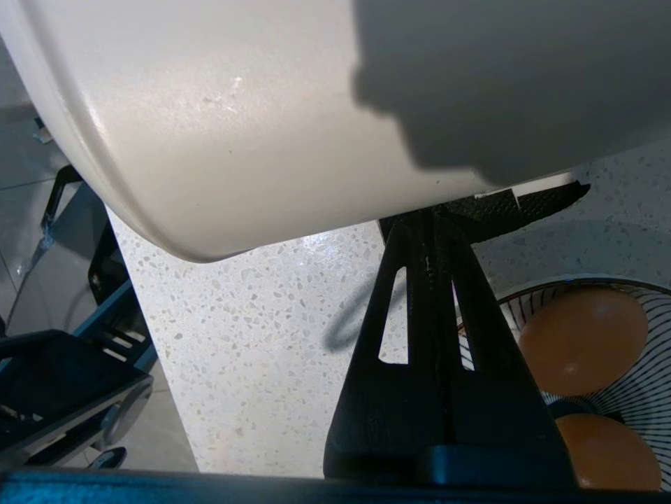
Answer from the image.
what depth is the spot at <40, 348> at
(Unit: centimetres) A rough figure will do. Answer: ~70 cm
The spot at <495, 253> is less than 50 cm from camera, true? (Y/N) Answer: Y
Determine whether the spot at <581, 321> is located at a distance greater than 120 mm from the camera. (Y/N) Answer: Y
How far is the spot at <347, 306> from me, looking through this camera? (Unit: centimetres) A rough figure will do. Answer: ~24 cm
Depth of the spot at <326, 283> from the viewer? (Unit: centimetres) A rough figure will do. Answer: ~24 cm
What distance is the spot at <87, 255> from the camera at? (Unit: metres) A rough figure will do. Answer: ~0.93 m
